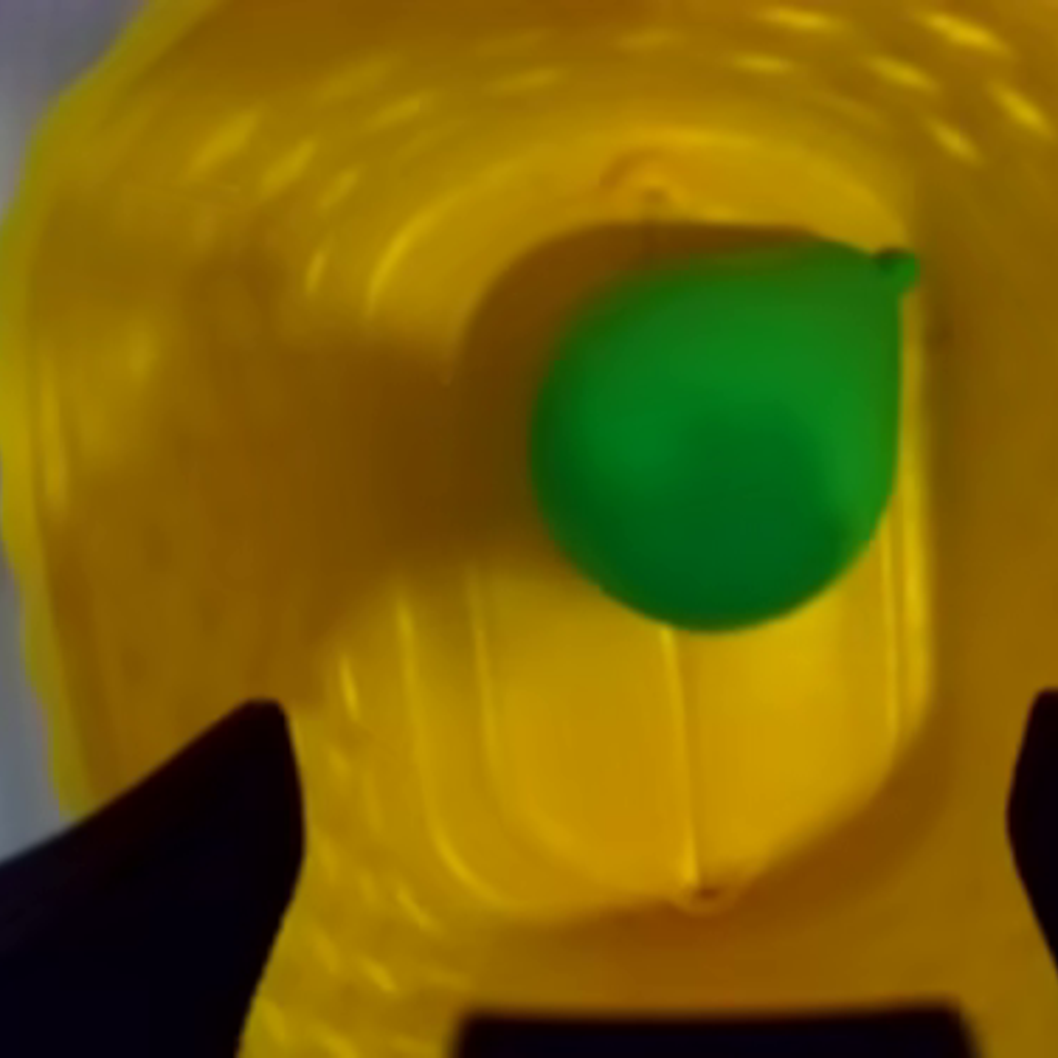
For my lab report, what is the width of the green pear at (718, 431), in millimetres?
73 millimetres
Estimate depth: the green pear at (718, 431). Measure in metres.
0.203 metres
